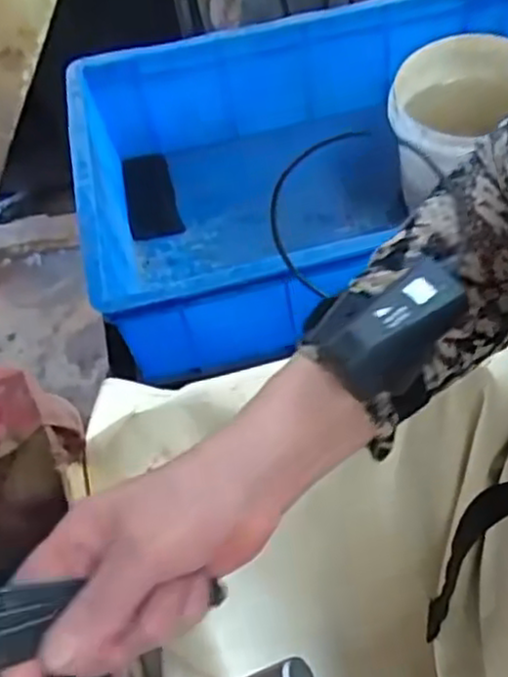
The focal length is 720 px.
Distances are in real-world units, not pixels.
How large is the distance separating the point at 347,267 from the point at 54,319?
3.645 ft

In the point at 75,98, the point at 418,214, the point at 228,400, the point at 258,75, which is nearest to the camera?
the point at 418,214

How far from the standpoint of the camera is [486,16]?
82.3 cm

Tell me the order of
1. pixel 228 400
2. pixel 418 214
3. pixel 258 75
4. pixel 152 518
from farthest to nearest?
pixel 258 75 > pixel 228 400 > pixel 418 214 > pixel 152 518

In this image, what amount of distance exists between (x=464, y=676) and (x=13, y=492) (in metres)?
0.317

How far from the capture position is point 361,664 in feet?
1.447

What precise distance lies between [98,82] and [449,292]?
1.987 feet

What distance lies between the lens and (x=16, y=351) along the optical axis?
62.65 inches

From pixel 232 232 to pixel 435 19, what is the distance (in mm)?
339

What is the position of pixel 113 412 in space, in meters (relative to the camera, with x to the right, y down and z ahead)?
(-0.110, 0.059, 0.580)

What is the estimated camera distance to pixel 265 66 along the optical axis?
82.6 centimetres

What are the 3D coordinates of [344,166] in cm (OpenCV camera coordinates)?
(10.0, -18.9, 78.7)

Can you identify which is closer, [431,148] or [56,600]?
[56,600]

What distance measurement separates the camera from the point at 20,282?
5.394ft

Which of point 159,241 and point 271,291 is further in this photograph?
point 159,241

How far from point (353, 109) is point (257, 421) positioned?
2.195 feet

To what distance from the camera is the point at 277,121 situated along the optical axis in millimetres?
888

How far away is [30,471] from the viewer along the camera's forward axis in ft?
1.630

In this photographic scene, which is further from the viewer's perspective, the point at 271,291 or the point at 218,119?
the point at 218,119

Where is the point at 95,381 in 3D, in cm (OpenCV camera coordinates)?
(-31.3, 8.6, 146.5)

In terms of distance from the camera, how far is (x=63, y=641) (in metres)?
0.297

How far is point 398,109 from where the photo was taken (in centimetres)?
71.7

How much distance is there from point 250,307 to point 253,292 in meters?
0.022
